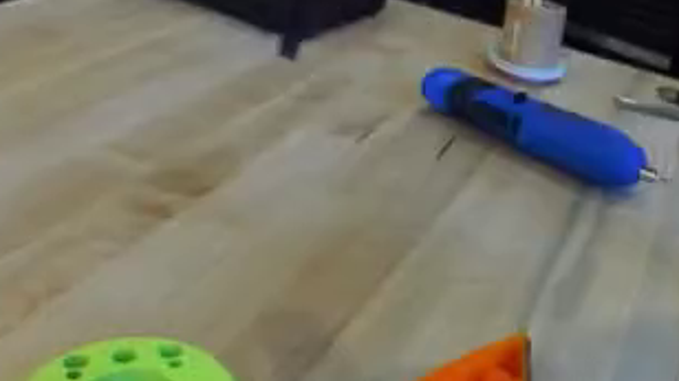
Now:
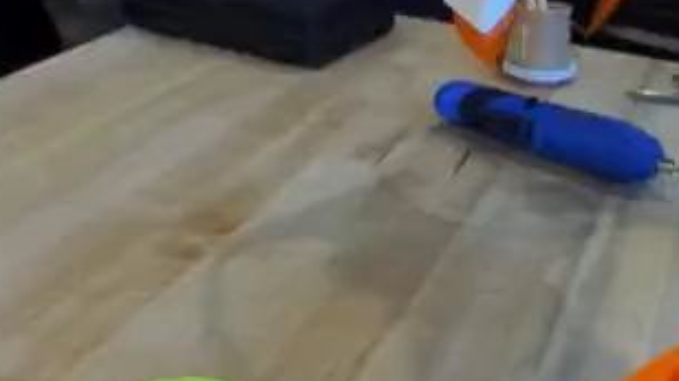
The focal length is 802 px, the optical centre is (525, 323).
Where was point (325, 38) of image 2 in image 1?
[314, 10]
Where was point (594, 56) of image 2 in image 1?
[581, 60]
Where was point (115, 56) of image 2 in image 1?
[93, 3]
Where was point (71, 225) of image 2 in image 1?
[36, 170]
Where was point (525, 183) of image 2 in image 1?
[507, 177]
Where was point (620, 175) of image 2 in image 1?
[602, 179]
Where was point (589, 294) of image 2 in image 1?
[564, 293]
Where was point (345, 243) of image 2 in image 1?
[321, 218]
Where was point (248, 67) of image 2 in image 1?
[231, 30]
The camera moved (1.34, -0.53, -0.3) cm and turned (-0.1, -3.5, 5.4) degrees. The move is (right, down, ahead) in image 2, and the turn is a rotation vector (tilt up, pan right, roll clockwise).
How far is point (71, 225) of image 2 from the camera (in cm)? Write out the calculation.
Same point in image 1: (36, 170)
Lens distortion: small
With the camera's turn undone = (36, 170) rotated by (0.1, 3.5, -5.4) degrees = (89, 217)
Disparity in x = 89 - 71 = 18 px
Pixels from centre = 89 - 525 = -436 px
Depth = (focal length * move right - pixels from centre * move ahead) / disparity = (802 * 1.34 - (-436) * (-0.3)) / 18 = (1074.68 - 130.8) / 18 = 943.88 / 18 = 52.4 cm
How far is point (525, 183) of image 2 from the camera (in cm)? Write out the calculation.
Same point in image 1: (507, 177)
Lens distortion: small
With the camera's turn undone = (507, 177) rotated by (0.1, 3.5, -5.4) degrees = (542, 176)
Disparity in x = 542 - 525 = 17 px
Pixels from centre = 542 - 525 = 17 px
Depth = (focal length * move right - pixels from centre * move ahead) / disparity = (802 * 1.34 - 17 * (-0.3)) / 17 = (1074.68 - (-5.1)) / 17 = 1079.78 / 17 = 63.5 cm
